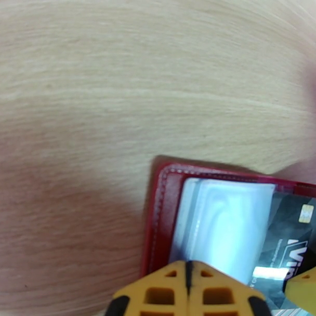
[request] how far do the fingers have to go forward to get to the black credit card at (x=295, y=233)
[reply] 2.4 centimeters
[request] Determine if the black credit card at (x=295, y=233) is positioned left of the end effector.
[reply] No
